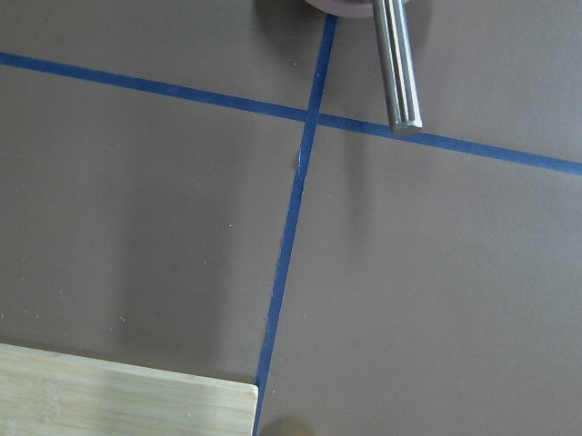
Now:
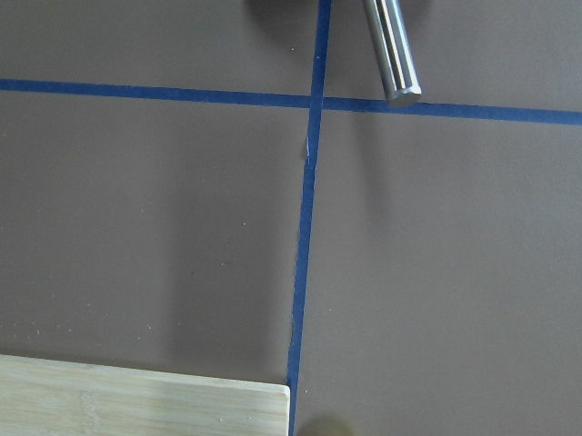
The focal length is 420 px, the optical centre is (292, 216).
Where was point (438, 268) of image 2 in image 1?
[408, 284]
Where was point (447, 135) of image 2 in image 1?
[428, 163]
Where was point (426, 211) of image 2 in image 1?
[402, 230]
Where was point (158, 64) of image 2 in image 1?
[160, 60]
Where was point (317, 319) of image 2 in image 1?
[292, 323]
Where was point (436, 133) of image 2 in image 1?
[419, 160]
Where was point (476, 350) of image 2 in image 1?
[435, 362]
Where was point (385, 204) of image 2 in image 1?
[366, 220]
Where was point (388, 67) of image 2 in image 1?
[395, 98]
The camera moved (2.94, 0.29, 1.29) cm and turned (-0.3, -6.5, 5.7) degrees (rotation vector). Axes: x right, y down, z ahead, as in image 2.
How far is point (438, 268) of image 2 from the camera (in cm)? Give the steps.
Match in image 1: (408, 284)
Lens distortion: small
Without the rotation = (408, 284) rotated by (0.3, 6.5, -5.7) degrees = (467, 270)
Shift in x = 467 - 438 = 29 px
Pixels from centre = 467 - 292 = 175 px
Depth = (focal length × move right - pixels from centre × move ahead) / shift = (420 × 2.94 - 175 × 1.29) / 29 = (1234.8 - 225.75) / 29 = 1009.05 / 29 = 34.8 cm
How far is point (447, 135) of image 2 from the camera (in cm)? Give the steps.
Match in image 1: (428, 163)
Lens distortion: small
Without the rotation = (428, 163) rotated by (0.3, 6.5, -5.7) degrees = (476, 142)
Shift in x = 476 - 447 = 29 px
Pixels from centre = 476 - 292 = 184 px
Depth = (focal length × move right - pixels from centre × move ahead) / shift = (420 × 2.94 - 184 × 1.29) / 29 = (1234.8 - 237.36) / 29 = 997.44 / 29 = 34.4 cm
